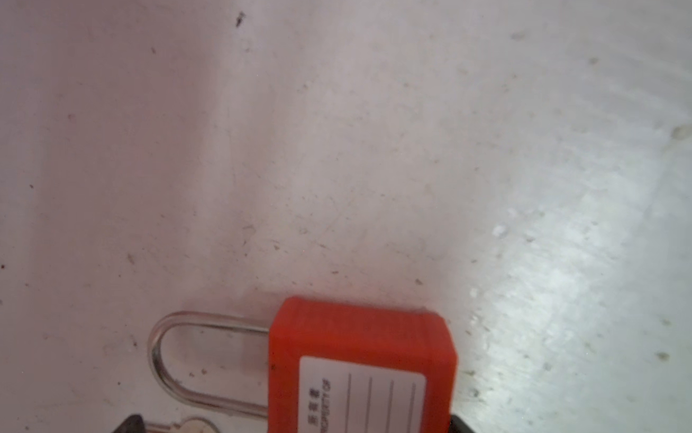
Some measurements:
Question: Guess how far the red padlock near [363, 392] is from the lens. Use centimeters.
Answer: About 8.6 cm

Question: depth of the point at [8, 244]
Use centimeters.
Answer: About 11.0 cm

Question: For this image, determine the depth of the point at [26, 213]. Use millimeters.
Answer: About 107 mm

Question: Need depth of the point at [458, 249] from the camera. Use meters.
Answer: About 0.100 m

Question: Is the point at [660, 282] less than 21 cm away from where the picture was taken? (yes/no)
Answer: Yes

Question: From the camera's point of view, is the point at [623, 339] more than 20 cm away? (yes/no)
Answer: No

